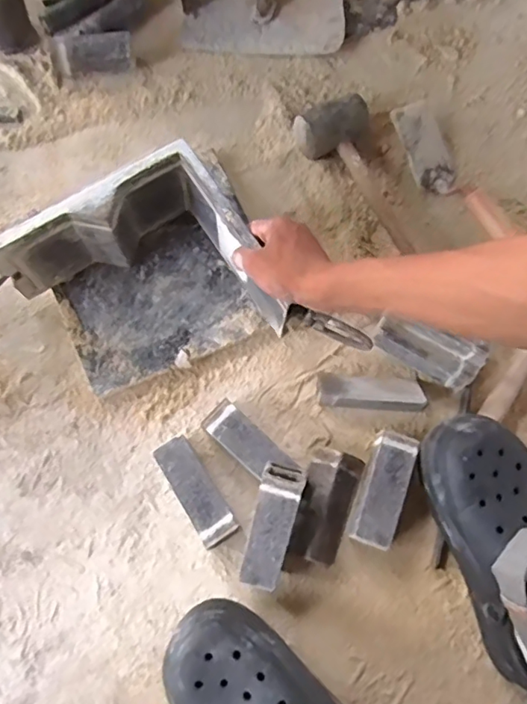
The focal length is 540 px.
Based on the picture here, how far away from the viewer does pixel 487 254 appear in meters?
0.38

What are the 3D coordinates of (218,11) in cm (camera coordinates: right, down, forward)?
(-6.3, -47.3, 75.4)

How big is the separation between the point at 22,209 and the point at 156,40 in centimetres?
30.4

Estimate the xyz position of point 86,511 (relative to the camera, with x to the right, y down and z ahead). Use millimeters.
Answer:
(-191, 171, 583)

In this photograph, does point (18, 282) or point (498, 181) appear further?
point (498, 181)

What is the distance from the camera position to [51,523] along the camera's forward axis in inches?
22.78

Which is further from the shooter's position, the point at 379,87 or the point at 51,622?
the point at 379,87

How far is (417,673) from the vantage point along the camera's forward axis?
1.799 feet

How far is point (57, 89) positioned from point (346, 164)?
1.315 ft

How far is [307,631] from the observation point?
553mm

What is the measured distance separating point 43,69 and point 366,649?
0.81 metres

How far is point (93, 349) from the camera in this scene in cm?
62.1

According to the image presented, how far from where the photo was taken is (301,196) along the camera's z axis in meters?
0.70

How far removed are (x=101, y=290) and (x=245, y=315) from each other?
0.17m

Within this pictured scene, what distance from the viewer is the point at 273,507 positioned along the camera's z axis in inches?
20.37

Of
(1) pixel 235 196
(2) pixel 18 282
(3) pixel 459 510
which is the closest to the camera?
(3) pixel 459 510

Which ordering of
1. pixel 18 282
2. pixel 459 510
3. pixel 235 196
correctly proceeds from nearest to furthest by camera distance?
1. pixel 459 510
2. pixel 18 282
3. pixel 235 196

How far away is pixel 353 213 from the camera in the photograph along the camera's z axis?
0.68m

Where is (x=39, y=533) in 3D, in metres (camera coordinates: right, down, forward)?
(-0.237, 0.193, 0.575)

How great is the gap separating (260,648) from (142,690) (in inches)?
5.60

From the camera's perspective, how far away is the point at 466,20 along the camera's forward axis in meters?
0.79

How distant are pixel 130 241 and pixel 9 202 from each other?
197mm
